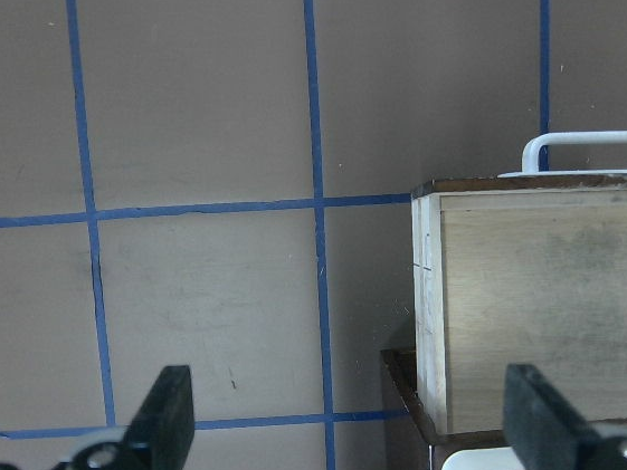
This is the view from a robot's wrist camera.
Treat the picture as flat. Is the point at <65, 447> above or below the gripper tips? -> below
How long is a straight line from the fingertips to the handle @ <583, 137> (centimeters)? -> 33.2cm
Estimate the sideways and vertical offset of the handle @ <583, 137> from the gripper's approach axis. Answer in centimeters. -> right 19.1cm; up 6.8cm
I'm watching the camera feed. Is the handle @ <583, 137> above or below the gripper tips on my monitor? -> above
